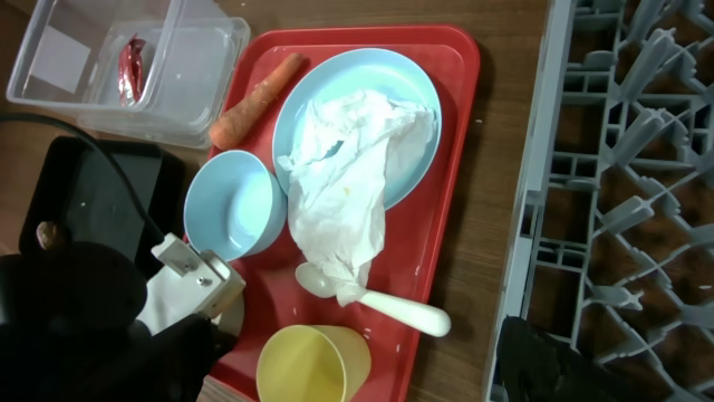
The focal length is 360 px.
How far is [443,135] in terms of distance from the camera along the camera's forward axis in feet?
1.13

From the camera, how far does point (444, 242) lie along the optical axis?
329 millimetres

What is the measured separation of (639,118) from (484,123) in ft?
0.44

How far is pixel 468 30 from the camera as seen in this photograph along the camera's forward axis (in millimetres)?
365

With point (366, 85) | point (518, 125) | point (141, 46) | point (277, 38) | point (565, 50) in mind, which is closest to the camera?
point (565, 50)

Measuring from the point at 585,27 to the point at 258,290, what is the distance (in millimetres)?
401

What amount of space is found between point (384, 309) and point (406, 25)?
0.931ft

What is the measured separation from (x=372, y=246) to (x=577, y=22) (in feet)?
0.85

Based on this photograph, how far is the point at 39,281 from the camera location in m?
0.17

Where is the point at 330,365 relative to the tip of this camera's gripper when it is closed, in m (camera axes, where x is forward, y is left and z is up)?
(0.241, 0.021, -0.119)

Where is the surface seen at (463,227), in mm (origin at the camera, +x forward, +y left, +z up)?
(325, -99, -24)

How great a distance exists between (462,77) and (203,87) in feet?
1.05

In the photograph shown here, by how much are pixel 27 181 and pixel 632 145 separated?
34.15 inches

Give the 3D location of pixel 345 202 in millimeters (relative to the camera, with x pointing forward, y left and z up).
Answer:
(326, 7, -2)

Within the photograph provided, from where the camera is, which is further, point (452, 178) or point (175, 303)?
point (452, 178)

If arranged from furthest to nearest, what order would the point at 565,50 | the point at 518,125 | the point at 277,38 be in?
the point at 277,38
the point at 518,125
the point at 565,50

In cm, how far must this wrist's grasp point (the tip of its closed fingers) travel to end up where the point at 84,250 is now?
18.5

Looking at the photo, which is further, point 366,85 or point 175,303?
point 366,85

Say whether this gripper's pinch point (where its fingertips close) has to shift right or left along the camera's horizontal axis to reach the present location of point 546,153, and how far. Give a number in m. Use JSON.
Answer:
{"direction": "right", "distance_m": 0.116}

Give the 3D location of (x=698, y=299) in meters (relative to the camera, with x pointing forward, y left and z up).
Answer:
(0.249, -0.239, -0.069)

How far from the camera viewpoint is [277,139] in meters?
0.40

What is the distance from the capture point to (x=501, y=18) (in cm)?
35.3

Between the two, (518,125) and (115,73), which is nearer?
(518,125)

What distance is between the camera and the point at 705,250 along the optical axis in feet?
0.82

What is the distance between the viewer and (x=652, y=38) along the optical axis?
222 millimetres

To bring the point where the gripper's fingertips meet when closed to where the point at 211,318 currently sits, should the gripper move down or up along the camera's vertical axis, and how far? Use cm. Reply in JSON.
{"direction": "down", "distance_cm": 6.1}

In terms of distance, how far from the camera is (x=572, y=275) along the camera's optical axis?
0.28m
